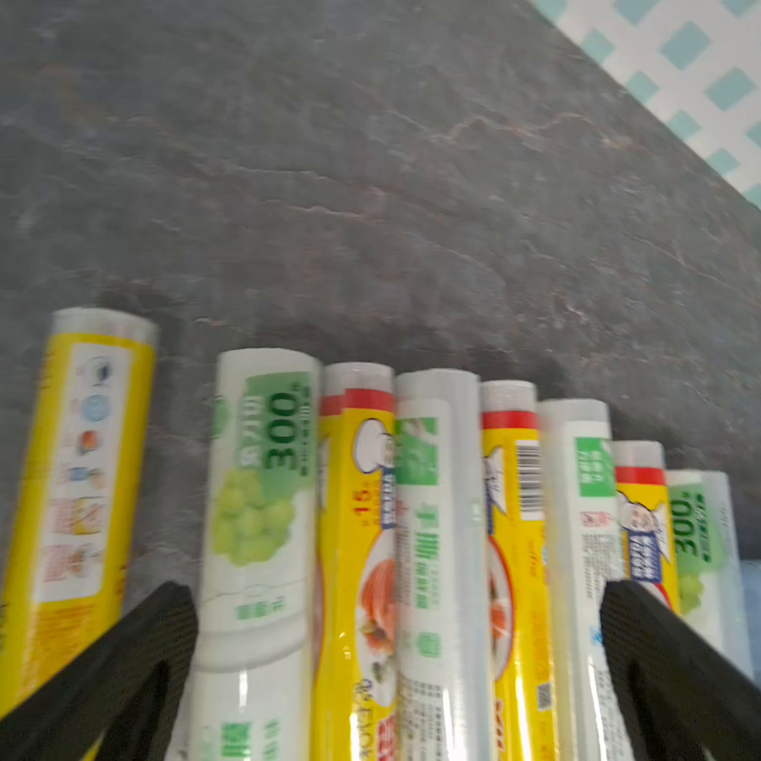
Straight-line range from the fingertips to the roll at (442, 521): 12 cm.
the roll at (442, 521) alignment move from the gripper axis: Right by 3 cm and down by 7 cm.
